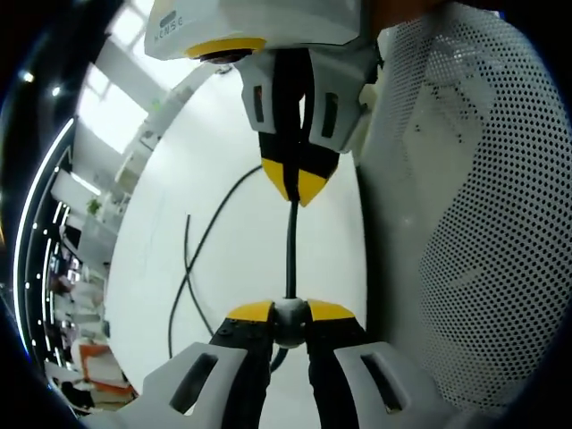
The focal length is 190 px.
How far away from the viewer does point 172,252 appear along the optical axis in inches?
14.69

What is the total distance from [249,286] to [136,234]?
0.612 m

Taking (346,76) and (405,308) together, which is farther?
(405,308)

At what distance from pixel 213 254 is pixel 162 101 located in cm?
292.7

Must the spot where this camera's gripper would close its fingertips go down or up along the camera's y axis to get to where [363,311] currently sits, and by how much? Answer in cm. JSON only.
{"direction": "down", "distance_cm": 4.4}

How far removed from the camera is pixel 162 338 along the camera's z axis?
0.283 m

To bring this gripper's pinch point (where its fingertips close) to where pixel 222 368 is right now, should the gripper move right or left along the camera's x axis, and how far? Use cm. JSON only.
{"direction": "left", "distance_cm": 2.5}

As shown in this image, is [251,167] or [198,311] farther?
[251,167]

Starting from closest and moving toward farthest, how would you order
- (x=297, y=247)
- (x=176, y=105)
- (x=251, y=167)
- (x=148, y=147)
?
(x=297, y=247)
(x=251, y=167)
(x=176, y=105)
(x=148, y=147)

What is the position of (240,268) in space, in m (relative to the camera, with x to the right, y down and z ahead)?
(-0.072, 0.078, 0.269)

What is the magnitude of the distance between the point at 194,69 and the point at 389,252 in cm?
275.7

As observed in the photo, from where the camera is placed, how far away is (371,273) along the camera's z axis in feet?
0.646

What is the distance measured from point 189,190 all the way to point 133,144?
10.552 feet

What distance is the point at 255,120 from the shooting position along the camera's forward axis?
11.7 centimetres

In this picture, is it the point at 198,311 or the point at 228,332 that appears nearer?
the point at 228,332

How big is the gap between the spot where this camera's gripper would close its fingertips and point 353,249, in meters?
0.120

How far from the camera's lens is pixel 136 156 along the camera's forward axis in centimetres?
232.1

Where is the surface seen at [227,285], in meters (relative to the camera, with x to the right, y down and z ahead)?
(-0.095, 0.107, 0.268)

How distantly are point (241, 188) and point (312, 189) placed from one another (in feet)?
0.783

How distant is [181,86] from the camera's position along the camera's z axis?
1.796 m

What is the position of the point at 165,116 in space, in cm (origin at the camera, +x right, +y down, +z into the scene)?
(-101.8, -82.3, 116.0)

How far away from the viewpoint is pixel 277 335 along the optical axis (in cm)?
9.6

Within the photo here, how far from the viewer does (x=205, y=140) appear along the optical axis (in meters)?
0.549

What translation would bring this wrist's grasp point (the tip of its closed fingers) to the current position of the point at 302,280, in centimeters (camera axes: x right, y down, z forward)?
(1.3, 2.0, 10.6)

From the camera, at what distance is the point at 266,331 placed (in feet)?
0.241

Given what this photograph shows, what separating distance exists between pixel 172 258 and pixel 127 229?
57.1 cm

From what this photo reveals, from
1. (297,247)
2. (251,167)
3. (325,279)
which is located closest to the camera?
(325,279)
